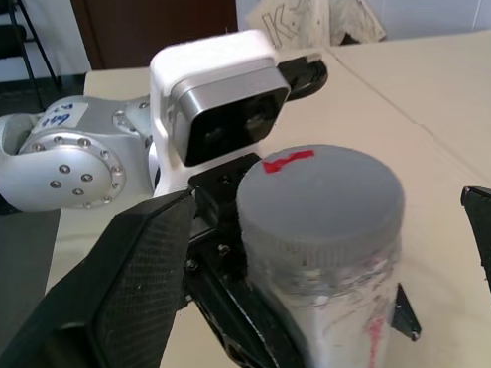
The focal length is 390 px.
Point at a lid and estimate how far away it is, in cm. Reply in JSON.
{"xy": [319, 192], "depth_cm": 11.1}
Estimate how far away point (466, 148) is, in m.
0.450
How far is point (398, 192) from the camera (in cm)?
11.2
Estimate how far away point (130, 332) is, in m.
0.064
